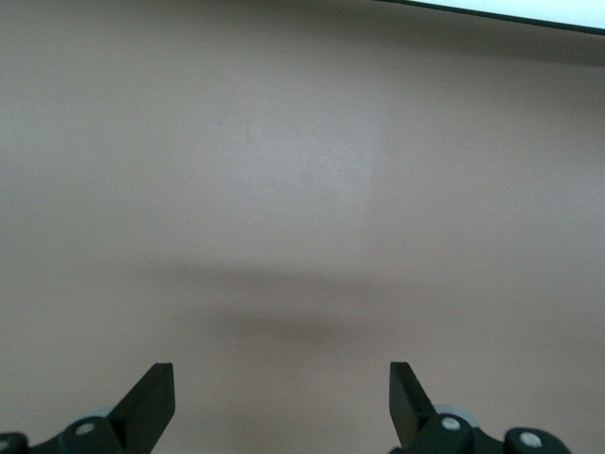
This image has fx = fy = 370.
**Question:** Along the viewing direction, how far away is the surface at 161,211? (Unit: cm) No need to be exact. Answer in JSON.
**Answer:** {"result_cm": 54}

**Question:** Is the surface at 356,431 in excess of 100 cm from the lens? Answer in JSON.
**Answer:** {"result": false}

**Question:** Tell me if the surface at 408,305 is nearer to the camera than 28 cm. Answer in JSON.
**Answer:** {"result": false}

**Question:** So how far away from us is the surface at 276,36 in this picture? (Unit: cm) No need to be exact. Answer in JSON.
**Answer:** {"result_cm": 53}

